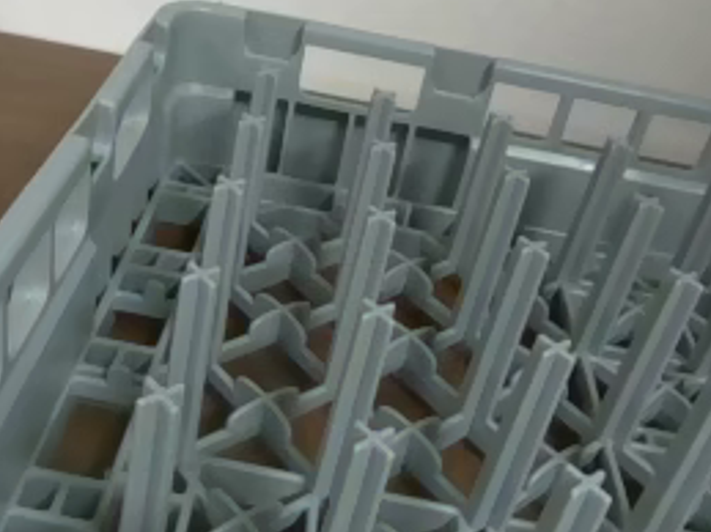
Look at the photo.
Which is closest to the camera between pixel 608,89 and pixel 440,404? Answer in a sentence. Pixel 440,404 is nearer.
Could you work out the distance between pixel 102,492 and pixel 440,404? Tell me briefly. 0.138 metres or so.
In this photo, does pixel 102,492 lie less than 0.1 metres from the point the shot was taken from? No.
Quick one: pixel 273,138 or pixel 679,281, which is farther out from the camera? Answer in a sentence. Pixel 273,138 is the more distant one.
